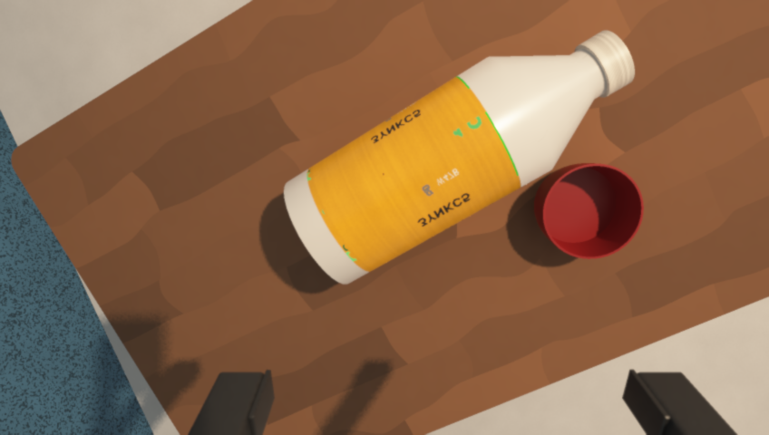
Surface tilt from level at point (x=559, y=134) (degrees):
45
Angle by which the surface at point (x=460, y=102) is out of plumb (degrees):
53
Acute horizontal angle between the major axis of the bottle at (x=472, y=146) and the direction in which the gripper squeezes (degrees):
31
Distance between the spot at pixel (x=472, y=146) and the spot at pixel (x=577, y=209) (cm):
11
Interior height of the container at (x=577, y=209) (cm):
3
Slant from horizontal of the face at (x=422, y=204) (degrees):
20
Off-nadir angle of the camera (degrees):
11
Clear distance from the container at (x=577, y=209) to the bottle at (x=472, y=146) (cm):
1
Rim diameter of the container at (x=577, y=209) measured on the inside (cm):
5
